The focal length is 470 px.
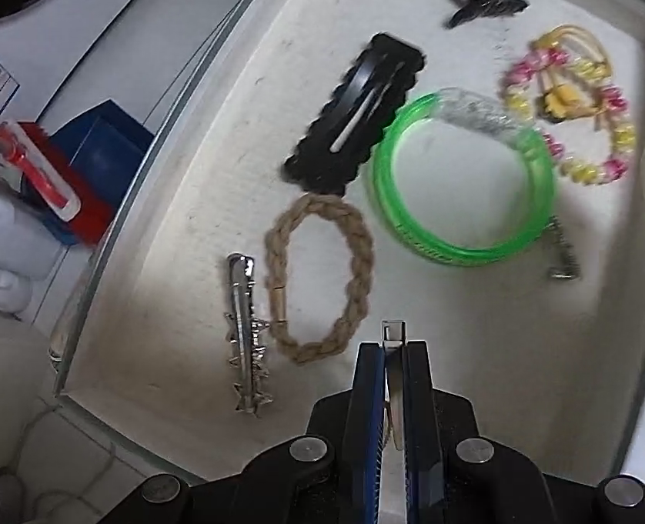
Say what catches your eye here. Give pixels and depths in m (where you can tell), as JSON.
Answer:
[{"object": "silver clip", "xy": [248, 332], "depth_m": 0.187}, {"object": "black snap clip", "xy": [355, 113], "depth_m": 0.199}, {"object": "braided tan hair tie", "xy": [321, 278]}, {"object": "beaded bracelet", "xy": [575, 94]}, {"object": "green bangle", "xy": [463, 175]}]

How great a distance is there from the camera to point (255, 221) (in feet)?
0.65

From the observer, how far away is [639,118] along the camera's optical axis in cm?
20.8

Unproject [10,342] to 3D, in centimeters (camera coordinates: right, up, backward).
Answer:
(-50.6, -13.3, -63.7)

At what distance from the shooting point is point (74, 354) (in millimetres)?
160

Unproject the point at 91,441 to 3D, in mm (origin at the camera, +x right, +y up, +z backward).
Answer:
(-424, -321, -741)

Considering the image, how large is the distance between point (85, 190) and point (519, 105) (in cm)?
70.1

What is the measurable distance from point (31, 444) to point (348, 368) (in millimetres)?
857

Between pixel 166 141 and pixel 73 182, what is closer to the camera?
pixel 166 141

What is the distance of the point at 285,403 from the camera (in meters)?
0.18

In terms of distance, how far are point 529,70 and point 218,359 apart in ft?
0.64

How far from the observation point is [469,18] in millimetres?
212

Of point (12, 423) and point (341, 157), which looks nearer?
point (341, 157)

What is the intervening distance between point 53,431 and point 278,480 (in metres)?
0.88

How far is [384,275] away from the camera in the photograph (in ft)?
0.63

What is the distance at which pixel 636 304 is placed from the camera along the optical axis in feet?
0.57

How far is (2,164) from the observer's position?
1.968 feet

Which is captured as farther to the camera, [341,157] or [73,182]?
[73,182]
